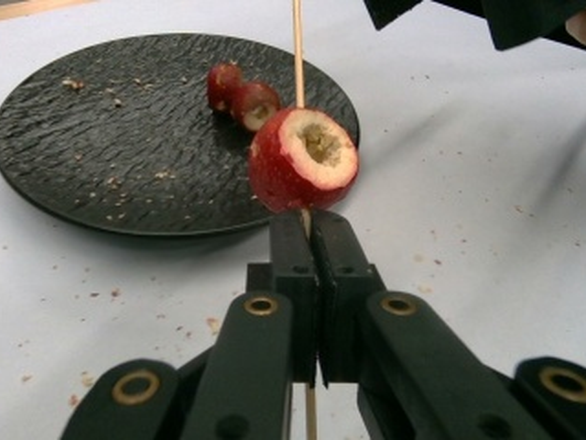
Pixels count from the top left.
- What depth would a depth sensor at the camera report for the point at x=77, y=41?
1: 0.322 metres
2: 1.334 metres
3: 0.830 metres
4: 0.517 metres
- 1
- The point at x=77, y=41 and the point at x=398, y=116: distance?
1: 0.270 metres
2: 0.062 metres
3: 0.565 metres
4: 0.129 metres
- 1
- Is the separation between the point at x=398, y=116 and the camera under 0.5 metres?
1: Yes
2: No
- 1
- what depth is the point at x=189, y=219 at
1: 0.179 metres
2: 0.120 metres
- 1
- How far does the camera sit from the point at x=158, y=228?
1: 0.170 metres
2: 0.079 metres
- 1
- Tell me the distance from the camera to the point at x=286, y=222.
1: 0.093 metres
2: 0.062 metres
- 1
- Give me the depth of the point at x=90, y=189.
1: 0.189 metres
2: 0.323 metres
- 1
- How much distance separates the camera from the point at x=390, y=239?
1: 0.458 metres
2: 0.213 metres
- 2
